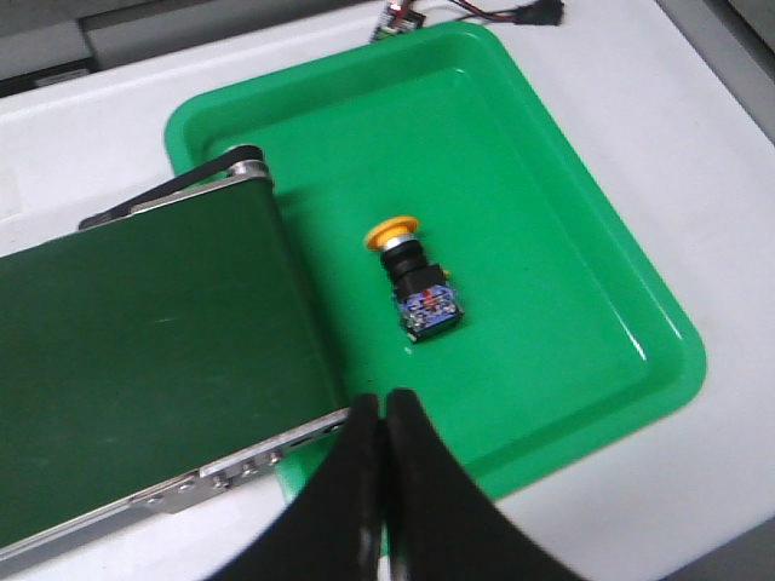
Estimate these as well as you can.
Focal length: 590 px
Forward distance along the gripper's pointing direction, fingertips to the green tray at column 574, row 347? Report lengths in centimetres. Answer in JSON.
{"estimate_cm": 24.7}
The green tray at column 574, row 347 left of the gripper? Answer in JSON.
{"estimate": false}
